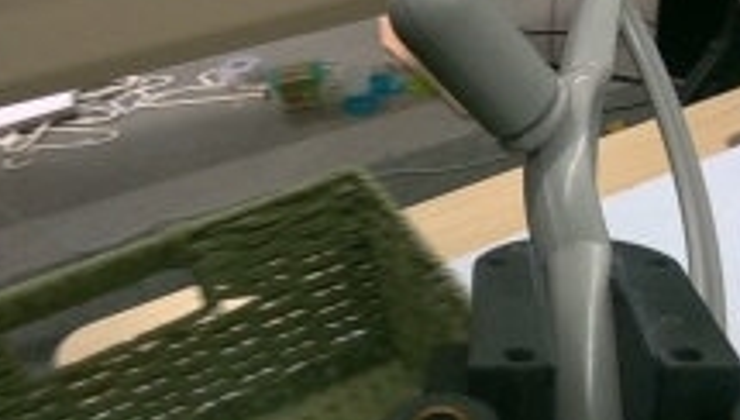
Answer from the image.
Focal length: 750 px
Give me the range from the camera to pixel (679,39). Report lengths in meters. 1.549 meters
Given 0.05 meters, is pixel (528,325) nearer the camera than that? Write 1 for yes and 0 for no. 0
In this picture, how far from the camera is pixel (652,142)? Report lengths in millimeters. 598 millimeters
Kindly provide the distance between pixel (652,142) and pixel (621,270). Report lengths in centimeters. 54.8 centimeters
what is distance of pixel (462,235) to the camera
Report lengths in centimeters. 53.5 centimeters
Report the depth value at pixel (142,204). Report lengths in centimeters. 177.7 centimeters
